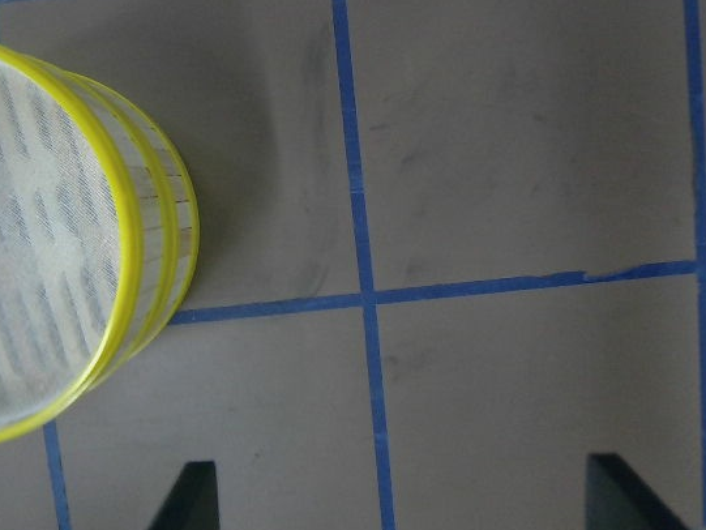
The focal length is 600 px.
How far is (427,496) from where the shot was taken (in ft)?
1.475

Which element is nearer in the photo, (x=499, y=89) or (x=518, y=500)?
(x=499, y=89)

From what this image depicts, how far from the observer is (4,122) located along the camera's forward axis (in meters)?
0.330

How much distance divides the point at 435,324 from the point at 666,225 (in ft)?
0.574

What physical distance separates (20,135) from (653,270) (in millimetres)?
412

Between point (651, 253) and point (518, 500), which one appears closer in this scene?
point (651, 253)

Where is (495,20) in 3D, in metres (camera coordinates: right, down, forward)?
(0.096, -0.165, 0.401)

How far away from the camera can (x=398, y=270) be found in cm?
42.7

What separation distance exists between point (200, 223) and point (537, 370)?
261mm

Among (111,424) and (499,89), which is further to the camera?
(111,424)

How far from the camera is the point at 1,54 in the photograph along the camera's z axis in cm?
29.3

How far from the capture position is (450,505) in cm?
45.0

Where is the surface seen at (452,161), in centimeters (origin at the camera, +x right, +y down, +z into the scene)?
(6.9, -7.2, 41.5)

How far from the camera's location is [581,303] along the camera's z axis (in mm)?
427

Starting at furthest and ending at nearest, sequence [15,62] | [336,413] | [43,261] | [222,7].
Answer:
[336,413], [222,7], [43,261], [15,62]

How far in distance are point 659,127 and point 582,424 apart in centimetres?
21.7

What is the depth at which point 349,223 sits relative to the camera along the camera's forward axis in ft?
1.386

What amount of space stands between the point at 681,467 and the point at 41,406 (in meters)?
0.431

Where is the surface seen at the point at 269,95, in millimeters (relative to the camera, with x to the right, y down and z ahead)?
(-57, -116, 411)

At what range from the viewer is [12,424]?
0.322 m

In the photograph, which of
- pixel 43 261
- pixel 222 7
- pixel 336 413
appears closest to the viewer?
pixel 43 261

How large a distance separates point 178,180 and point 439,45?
197 millimetres

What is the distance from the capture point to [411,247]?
424 millimetres
